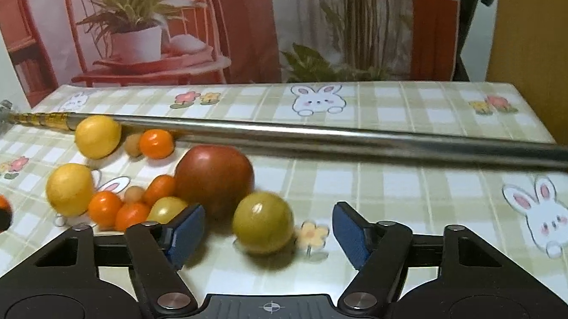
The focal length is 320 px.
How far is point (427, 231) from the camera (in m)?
0.234
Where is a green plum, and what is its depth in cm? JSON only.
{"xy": [264, 221], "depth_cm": 22.6}
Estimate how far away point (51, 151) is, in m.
0.410
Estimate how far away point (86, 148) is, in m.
0.352
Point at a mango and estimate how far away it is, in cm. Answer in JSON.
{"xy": [215, 177], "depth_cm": 25.6}
